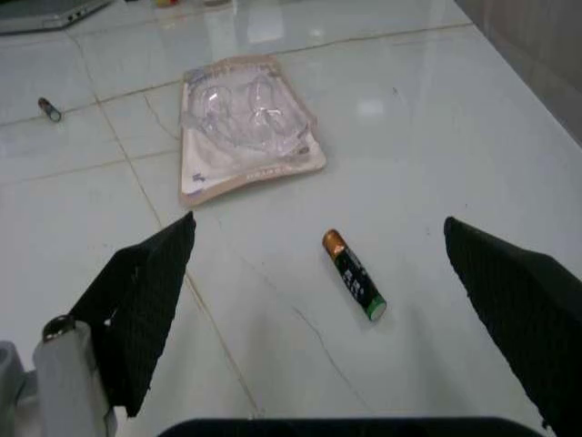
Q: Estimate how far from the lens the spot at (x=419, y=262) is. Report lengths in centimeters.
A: 13.9 centimeters
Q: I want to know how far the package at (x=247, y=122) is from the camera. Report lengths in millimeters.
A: 241 millimeters
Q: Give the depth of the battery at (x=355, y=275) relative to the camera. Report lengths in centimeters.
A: 12.8 centimeters
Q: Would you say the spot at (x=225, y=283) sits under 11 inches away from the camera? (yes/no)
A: yes
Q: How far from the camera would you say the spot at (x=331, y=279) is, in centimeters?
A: 13.8 centimeters
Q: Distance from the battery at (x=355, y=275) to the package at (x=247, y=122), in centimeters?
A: 15.2 centimeters
